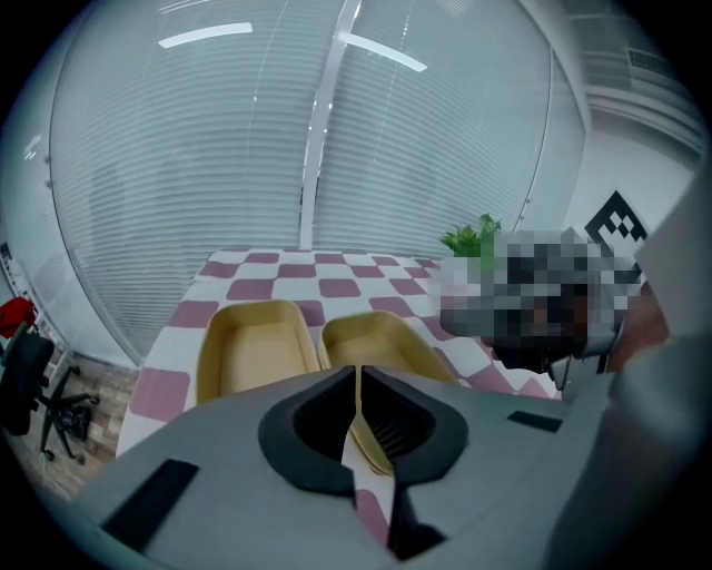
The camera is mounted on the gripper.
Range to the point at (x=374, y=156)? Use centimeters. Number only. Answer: 41
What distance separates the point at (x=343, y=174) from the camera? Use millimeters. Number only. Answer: 420
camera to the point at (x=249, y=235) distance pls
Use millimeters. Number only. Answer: 431
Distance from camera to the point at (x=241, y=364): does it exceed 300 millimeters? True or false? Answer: False
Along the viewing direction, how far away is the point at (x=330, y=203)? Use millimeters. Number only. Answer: 458
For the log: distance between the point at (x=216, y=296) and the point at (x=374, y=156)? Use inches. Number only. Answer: 20
